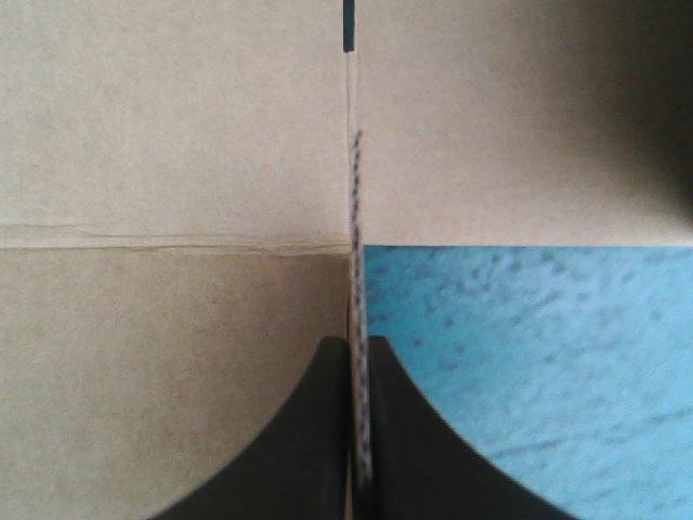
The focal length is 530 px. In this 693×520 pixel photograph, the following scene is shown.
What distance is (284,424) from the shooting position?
0.08 m

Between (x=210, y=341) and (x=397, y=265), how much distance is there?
0.219 ft

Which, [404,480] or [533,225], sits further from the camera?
[533,225]

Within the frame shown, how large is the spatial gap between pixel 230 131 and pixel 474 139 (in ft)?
0.26

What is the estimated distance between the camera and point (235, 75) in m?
0.18

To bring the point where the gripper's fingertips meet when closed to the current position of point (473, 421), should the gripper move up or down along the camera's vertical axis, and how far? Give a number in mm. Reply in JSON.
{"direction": "down", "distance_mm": 29}

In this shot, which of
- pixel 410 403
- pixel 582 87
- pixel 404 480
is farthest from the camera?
pixel 582 87

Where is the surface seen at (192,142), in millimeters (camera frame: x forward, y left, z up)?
(177, 51, 31)

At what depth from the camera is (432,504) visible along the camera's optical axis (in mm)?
61

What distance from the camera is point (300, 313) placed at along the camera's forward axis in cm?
17.6

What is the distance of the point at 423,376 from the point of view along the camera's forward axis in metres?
0.18

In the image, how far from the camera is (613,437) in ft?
0.57

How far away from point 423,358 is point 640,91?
0.359 feet

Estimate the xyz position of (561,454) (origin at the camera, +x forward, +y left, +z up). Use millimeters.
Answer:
(175, -70, -71)

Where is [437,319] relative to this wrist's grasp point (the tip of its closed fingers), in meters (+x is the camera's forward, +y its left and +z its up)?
(0.054, -0.029, 0.004)

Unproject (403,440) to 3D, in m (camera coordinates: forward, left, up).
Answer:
(0.078, -0.008, -0.030)

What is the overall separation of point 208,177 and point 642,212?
14.1 cm

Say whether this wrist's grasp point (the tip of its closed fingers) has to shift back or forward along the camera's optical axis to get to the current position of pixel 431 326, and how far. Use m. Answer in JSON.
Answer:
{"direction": "forward", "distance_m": 0.054}

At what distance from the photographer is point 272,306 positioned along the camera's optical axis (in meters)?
0.18

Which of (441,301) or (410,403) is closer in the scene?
(410,403)

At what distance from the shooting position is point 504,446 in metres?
0.18

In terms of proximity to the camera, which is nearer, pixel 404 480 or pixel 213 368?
pixel 404 480

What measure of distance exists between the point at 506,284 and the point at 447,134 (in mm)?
52

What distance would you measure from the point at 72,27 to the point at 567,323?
0.19m

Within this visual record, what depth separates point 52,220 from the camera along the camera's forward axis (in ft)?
0.59

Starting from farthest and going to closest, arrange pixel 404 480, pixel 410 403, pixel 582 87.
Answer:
pixel 582 87
pixel 410 403
pixel 404 480

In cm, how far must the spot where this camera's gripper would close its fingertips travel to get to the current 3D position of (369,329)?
5.5
